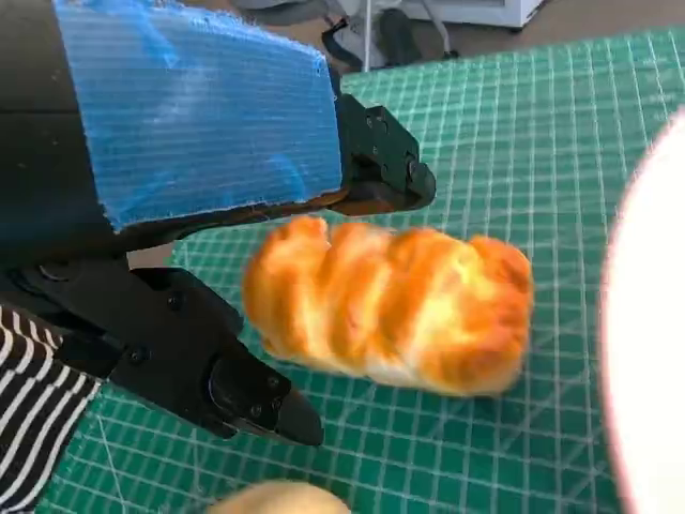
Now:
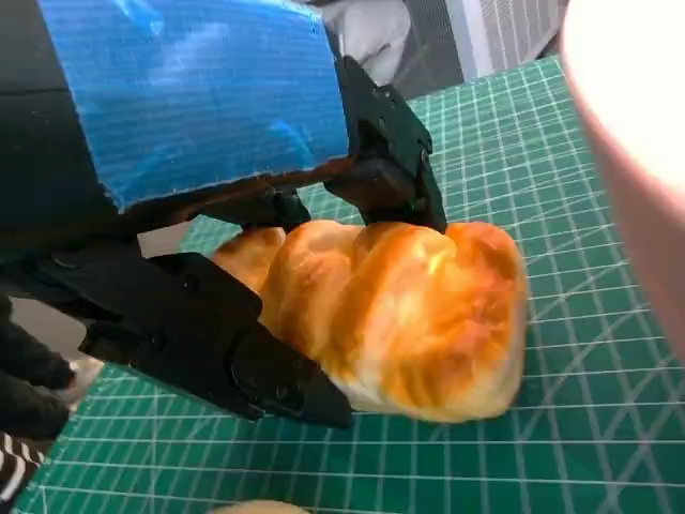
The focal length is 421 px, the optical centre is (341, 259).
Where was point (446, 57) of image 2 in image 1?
out of view
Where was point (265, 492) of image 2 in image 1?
[290, 456]
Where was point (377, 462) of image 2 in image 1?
[382, 448]
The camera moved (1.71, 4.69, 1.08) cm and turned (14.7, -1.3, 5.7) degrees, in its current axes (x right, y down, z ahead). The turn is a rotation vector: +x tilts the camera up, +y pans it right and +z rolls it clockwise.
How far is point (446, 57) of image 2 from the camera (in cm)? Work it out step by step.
Match in image 1: out of view, so can't triangulate
Estimated depth ≈ 116.3 cm
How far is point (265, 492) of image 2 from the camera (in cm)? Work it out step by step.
Match in image 1: (290, 456)
Lens distortion: small
Corrected for the turn = (290, 456) rotated by (-14.7, 1.3, -5.7) degrees = (321, 613)
Disparity in y = 613 − 492 = 121 px
Pixels from centre = 613 − 259 = 354 px
Depth = (focal length × move down − pixels from centre × move ahead) / disparity = (421 × 4.69 − 354 × 1.08) / 121 = (1974.49 − 382.32) / 121 = 1592.17 / 121 = 13.2 cm
